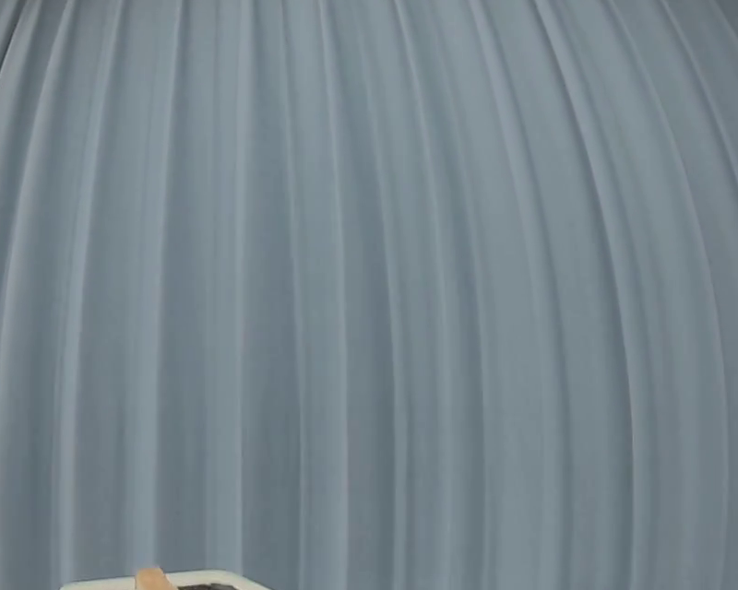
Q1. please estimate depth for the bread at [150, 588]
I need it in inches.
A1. 7 inches.

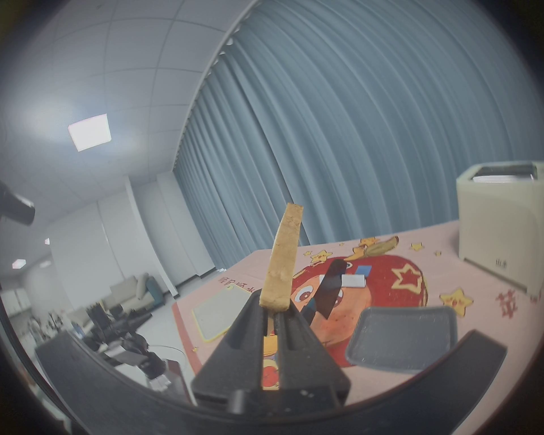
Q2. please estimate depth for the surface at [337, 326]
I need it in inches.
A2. 8 inches.

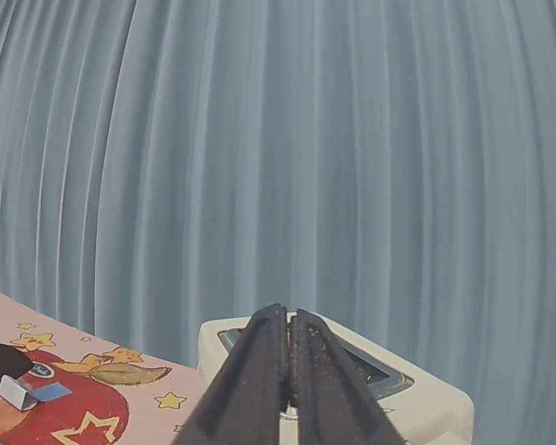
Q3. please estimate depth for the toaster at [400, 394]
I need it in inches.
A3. 8 inches.

